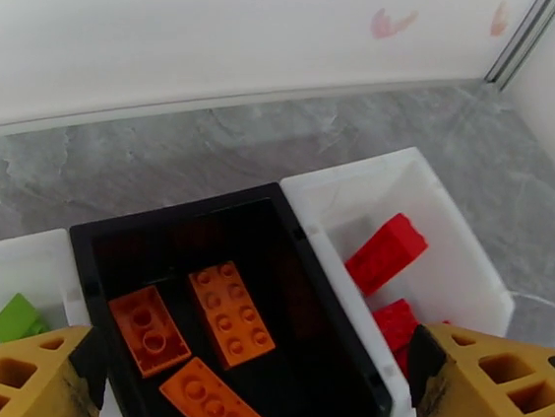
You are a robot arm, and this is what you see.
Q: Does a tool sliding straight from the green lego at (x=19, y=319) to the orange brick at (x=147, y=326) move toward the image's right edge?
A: yes
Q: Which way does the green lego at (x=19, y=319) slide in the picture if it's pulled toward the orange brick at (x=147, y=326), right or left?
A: right
